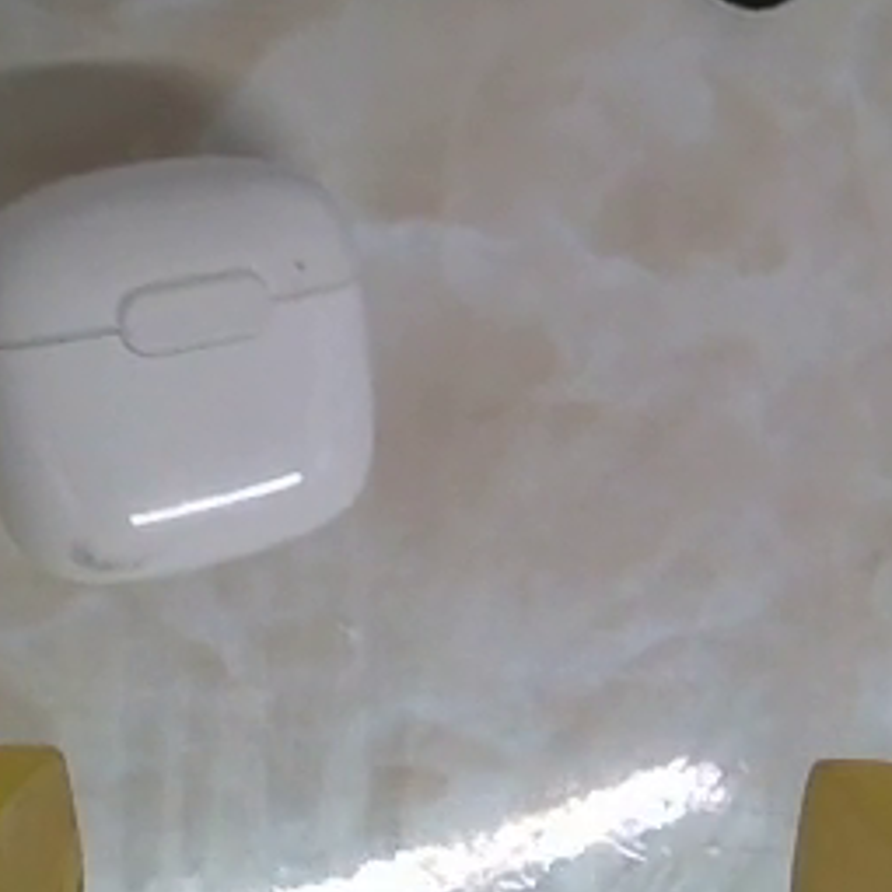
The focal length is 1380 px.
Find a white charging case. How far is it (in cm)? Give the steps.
Location: (159, 369)
Opposite edges: (132, 165), (205, 564)
Size in pixels = sqrt((205 - 132)^2 + (564 - 165)^2) = 406 px
Actual size ≈ 4.5 cm
Distance from the camera = focal length * actual size / size in pixels = 1380 * 4.5 / 406 = 15.3 cm
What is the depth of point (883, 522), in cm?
22.1
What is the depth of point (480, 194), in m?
0.18
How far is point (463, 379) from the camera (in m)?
0.19
